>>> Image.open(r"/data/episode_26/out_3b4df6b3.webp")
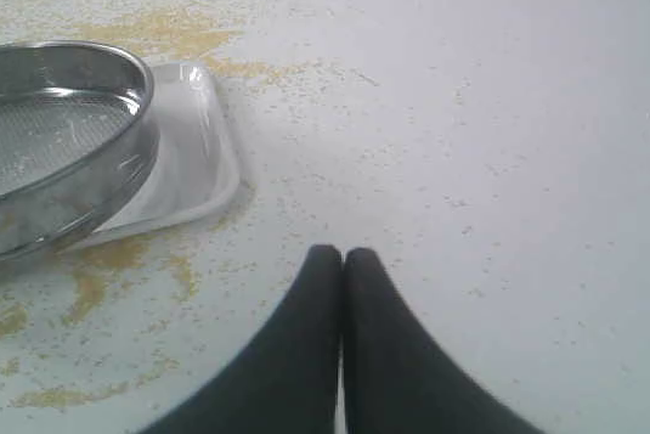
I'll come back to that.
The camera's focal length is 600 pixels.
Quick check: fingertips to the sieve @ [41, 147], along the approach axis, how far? 29.1 cm
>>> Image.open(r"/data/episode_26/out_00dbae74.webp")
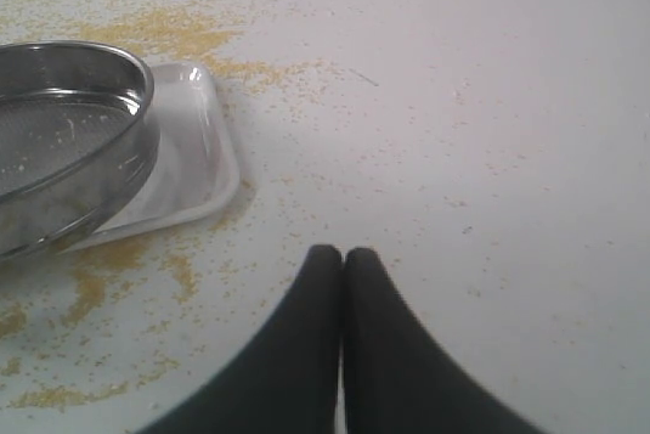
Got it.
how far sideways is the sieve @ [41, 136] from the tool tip left: 21.1 cm
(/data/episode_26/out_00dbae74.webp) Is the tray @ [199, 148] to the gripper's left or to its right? left
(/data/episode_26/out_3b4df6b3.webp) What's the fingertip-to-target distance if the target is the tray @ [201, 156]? 31.0 cm
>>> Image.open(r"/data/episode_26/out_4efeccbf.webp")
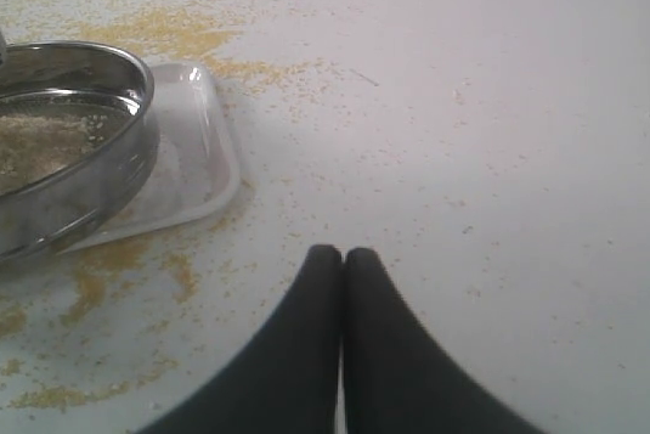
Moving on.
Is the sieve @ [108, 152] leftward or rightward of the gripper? left
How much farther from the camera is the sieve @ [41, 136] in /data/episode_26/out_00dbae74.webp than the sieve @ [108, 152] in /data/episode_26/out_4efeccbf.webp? 9.9 cm
